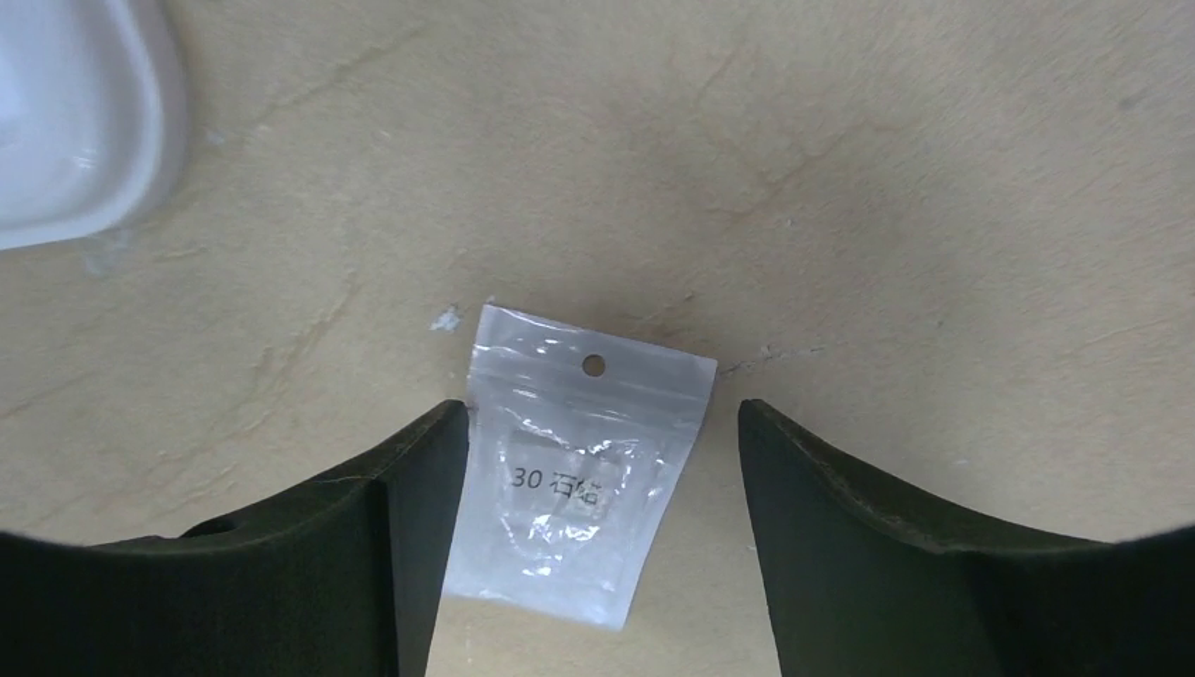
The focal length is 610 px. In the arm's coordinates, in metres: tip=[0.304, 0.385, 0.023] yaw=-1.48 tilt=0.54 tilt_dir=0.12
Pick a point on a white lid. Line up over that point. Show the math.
White lid: pixel (93, 90)
Where the gripper would land: (603, 397)
Offset right in the image: about -0.099 m
Offset up in the image: about 0.072 m
Image right, in the arm's axes = (cos(yaw), sin(yaw)) = (cos(-1.48), sin(-1.48)) = (0.091, -0.996)
Image up, in the arm's axes = (-sin(yaw), cos(yaw)) = (0.996, 0.091)
Move = offset right * image right + offset up * image up = -0.099 * (0.091, -0.996) + 0.072 * (0.996, 0.091) = (0.063, 0.105) m
Target = tip + move = (0.304, 0.385) + (0.063, 0.105) = (0.367, 0.490) m
Length of the move = sqrt(0.063^2 + 0.105^2) = 0.122 m
Lined up before the move (within 0.02 m)? 0.122 >= 0.02, so no
